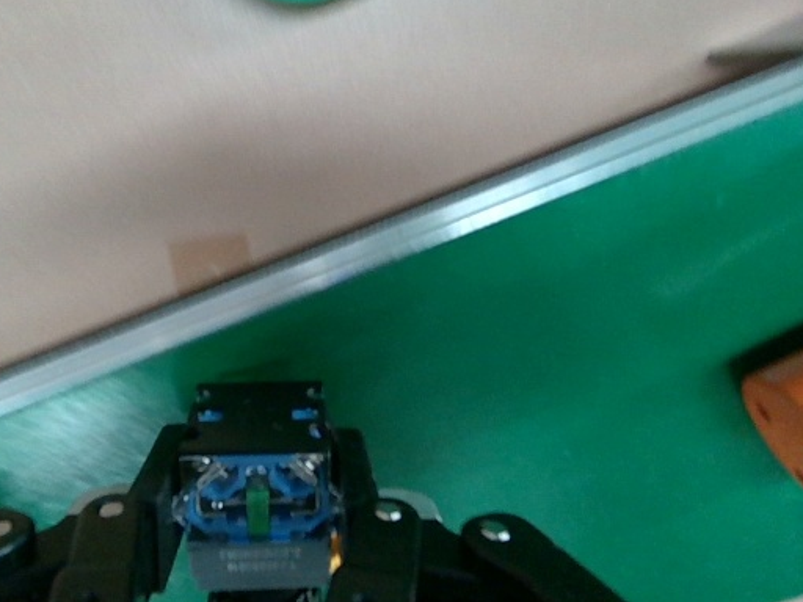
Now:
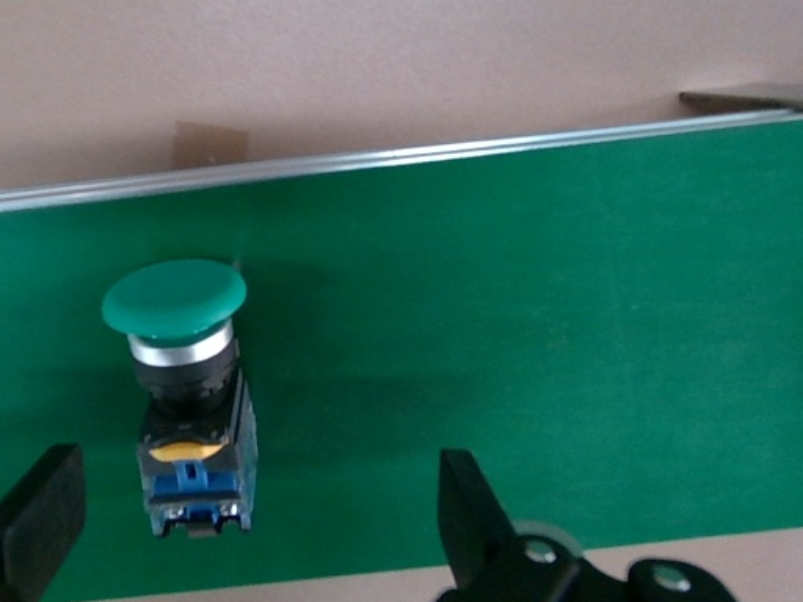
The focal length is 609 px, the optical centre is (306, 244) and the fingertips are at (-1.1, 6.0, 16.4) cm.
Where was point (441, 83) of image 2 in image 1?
[432, 120]
